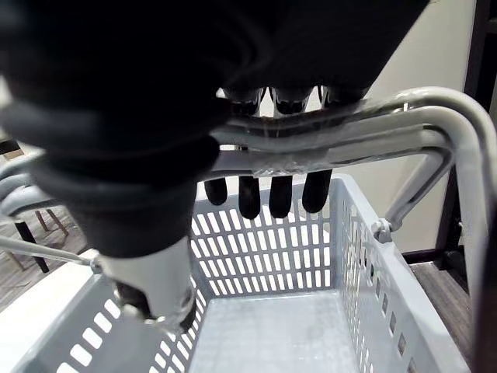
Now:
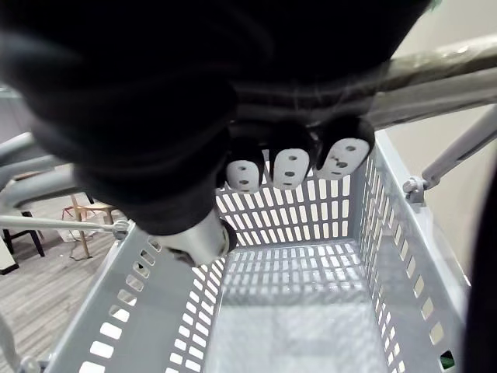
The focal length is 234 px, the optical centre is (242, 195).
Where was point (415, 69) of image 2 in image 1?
moved
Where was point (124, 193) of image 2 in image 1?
on the gripper
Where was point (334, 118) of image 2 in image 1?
moved
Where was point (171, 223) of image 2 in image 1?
on the gripper
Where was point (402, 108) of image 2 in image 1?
moved
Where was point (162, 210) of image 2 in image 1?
on the gripper
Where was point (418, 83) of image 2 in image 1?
moved
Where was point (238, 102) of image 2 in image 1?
moved
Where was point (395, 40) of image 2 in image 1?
on the gripper
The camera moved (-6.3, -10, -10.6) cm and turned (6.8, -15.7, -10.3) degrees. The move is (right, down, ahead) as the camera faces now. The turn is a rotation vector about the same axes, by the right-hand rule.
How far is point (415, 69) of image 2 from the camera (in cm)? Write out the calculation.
Same point in image 1: it moved, so can't triangulate
Depth: about 6.1 cm
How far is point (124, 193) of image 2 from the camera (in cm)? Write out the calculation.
Same point in image 1: it moves with the camera, so can't triangulate
Depth: about 6.2 cm
